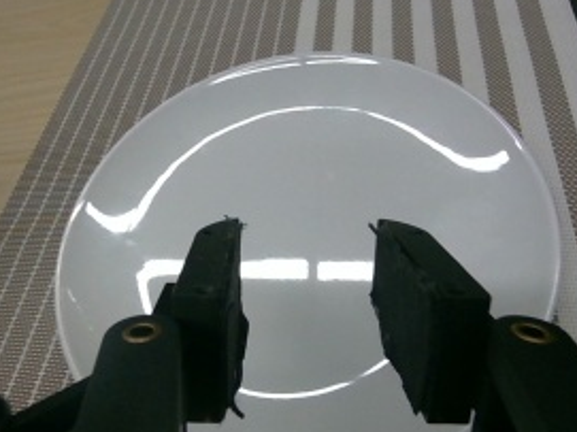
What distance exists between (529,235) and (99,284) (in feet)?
0.565

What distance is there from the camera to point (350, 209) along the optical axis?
20.2 centimetres

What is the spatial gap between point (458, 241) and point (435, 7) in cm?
16.6

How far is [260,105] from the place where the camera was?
241 millimetres

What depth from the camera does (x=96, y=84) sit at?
0.296 metres

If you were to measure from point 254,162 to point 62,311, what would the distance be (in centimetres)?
10.8

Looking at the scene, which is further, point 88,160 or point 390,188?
point 88,160

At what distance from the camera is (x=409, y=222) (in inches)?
7.60

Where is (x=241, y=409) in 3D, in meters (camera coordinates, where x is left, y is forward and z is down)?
(0.016, 0.160, 0.068)

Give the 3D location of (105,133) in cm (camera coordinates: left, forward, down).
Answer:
(10.8, 26.8, -4.9)

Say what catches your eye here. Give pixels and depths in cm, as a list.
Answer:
- striped placemat (552, 130): 21.6 cm

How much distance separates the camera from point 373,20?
11.12 inches

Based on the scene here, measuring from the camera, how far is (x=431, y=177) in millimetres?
202

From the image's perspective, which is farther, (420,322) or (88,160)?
(88,160)

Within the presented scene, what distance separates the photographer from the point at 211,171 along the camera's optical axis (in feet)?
0.747

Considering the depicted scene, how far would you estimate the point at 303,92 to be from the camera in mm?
240

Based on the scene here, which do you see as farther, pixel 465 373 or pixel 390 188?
pixel 390 188

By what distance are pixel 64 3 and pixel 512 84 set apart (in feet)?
1.099
